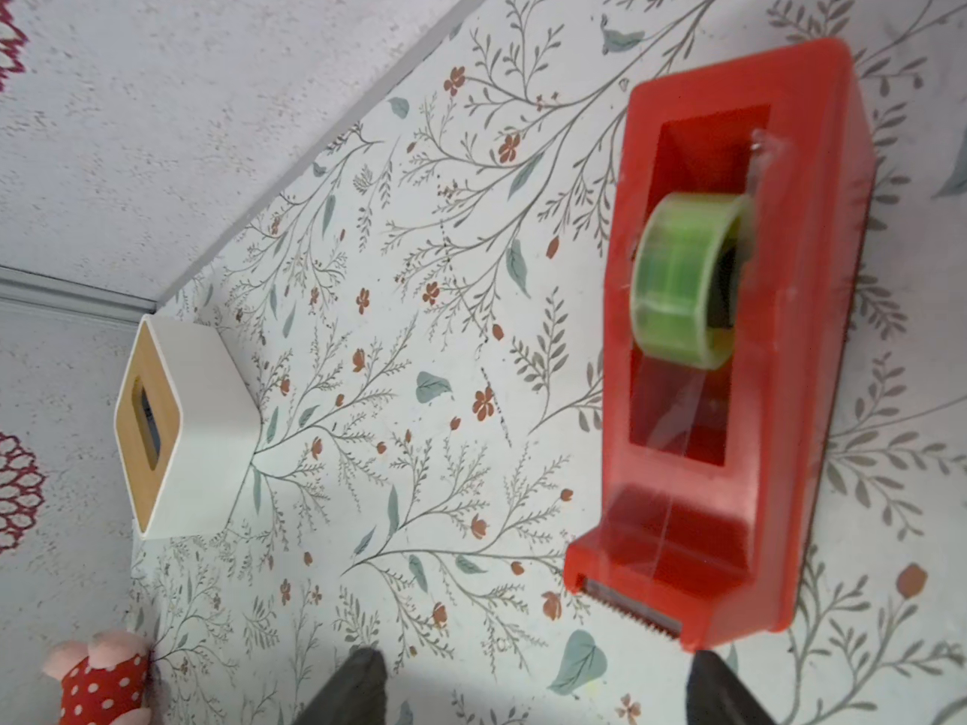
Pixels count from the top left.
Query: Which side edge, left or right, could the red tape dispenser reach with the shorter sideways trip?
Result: right
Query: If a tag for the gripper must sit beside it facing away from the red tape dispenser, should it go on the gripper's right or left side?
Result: left
